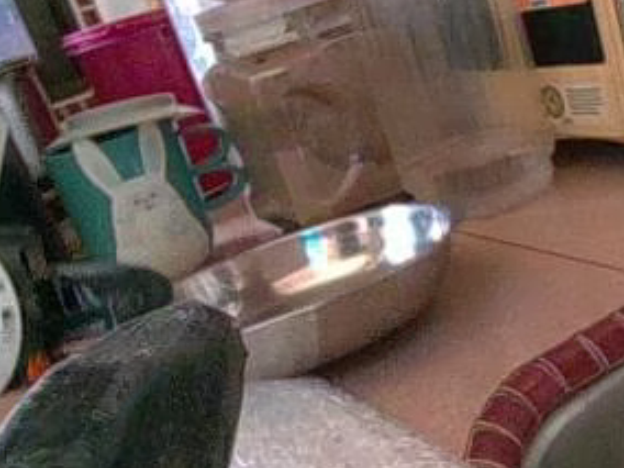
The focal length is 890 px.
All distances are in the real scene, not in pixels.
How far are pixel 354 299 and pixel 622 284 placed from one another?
4.39 inches

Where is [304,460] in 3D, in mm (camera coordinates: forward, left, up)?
(268, 2, -69)

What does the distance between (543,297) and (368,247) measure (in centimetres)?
11.0

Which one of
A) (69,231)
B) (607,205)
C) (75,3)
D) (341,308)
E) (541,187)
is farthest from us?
(75,3)

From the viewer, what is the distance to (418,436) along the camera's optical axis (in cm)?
27.0

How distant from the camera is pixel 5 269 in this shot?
0.284 m

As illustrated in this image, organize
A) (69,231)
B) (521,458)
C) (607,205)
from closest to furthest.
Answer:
(521,458) < (607,205) < (69,231)

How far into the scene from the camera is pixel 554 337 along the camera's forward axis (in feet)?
1.058

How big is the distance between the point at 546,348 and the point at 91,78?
1.879ft

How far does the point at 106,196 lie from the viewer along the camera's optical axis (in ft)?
1.770

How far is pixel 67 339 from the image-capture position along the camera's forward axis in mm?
311

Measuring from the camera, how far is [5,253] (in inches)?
11.54

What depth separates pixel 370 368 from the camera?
1.148 feet

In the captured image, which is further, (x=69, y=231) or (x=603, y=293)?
(x=69, y=231)

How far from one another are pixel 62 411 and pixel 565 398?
25.3 centimetres

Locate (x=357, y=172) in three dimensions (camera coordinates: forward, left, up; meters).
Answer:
(0.527, -0.028, 0.036)

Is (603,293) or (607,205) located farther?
(607,205)

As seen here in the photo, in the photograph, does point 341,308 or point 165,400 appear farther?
point 341,308

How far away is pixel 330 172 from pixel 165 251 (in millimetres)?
112

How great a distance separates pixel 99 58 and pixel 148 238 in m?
0.285

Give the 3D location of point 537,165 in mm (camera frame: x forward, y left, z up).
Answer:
(485, -126, 39)

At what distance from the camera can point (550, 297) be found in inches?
14.03

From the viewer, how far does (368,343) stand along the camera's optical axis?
35.3cm
